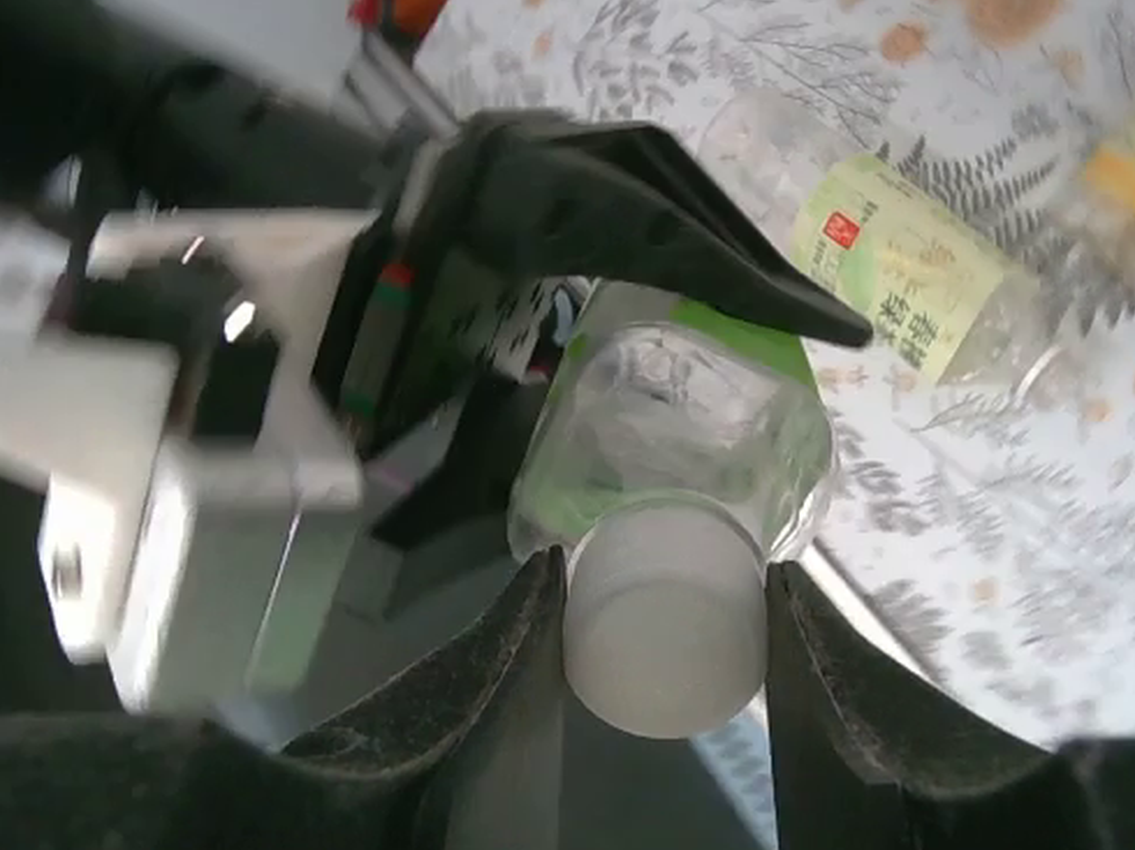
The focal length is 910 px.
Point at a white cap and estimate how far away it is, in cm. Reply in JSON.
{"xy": [665, 603], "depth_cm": 13.4}
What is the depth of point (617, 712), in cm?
13.9
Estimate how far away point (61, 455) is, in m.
0.106
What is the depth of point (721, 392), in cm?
18.1
